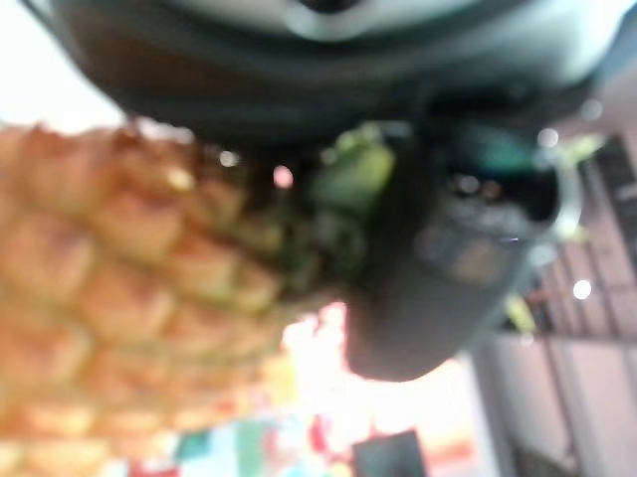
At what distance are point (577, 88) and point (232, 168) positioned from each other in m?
0.071

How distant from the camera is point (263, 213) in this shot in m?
0.079

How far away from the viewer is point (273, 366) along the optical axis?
0.089 m

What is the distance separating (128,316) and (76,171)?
0.123 ft

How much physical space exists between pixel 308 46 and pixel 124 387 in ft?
0.248

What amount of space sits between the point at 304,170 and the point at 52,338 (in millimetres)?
67

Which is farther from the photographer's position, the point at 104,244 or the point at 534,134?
the point at 104,244

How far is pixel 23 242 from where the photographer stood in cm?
6.9

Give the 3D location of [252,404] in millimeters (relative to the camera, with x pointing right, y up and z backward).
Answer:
(-25, -49, -95)

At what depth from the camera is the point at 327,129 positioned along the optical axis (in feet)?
0.199

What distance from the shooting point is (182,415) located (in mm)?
78

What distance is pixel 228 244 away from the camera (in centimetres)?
7.9

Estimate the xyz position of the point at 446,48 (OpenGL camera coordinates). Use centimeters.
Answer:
(1.7, 3.1, -4.7)

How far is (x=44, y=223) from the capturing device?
0.072 m

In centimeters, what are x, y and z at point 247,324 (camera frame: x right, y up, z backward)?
(-2.4, -2.1, -8.6)

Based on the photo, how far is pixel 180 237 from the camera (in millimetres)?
77

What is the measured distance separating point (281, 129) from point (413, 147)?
0.026m

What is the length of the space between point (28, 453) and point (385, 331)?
7.6 cm

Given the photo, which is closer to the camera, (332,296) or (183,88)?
(183,88)

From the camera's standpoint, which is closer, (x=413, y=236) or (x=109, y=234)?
(x=413, y=236)

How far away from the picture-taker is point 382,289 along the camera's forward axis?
0.066 m
